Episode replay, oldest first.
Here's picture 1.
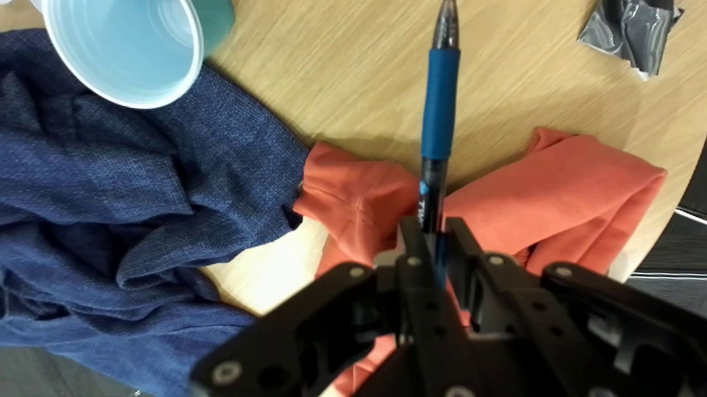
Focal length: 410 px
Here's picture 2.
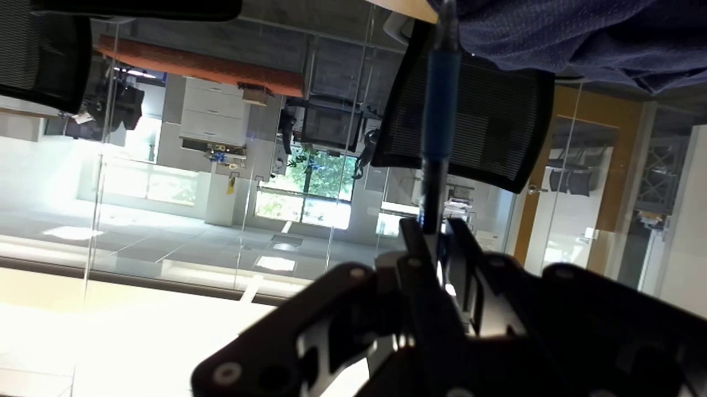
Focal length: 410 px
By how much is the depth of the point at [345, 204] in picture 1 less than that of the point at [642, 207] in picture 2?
3840 mm
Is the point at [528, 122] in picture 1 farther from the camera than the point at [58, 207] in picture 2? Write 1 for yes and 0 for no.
0
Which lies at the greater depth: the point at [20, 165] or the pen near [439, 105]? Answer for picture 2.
the point at [20, 165]
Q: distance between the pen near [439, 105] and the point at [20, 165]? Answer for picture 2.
5735 mm
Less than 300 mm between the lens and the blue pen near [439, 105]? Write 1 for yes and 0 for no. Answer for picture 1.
1
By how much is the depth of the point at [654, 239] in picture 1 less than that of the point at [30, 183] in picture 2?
4131 mm
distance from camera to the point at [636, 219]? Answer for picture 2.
4261 mm
